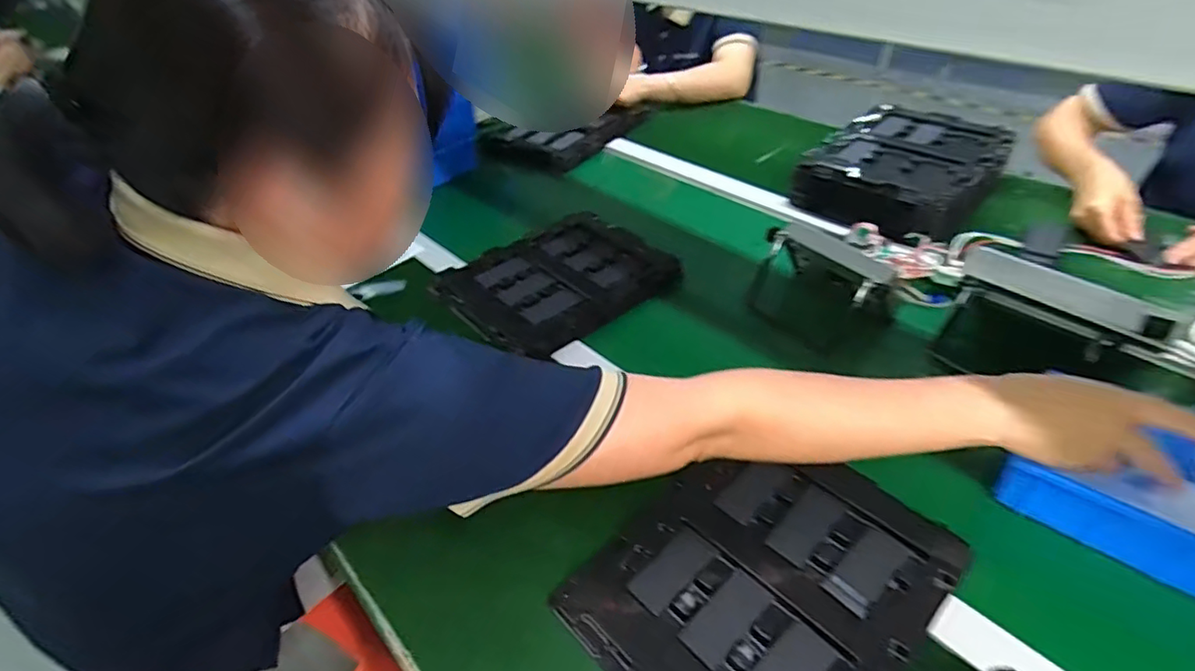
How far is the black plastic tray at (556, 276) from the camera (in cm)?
81.5
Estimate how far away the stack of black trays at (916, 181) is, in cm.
89.6
